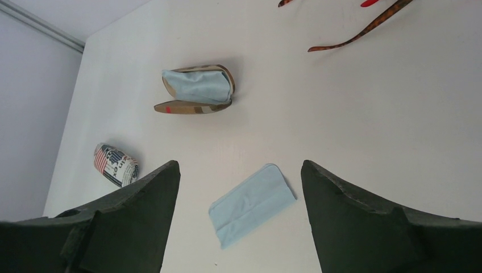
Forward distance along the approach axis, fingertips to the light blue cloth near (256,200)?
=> Around 7.0 centimeters.
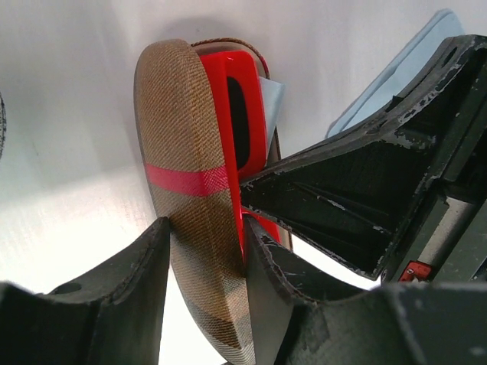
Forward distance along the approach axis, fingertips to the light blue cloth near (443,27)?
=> Around 15.3 centimeters.
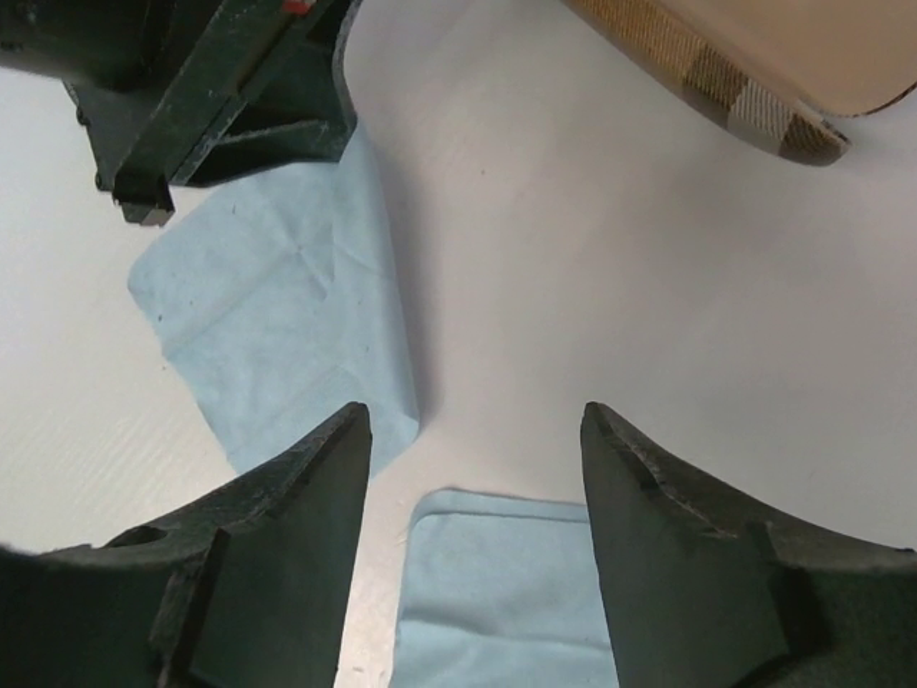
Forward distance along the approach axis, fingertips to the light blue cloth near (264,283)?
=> Around 9.1 centimeters.
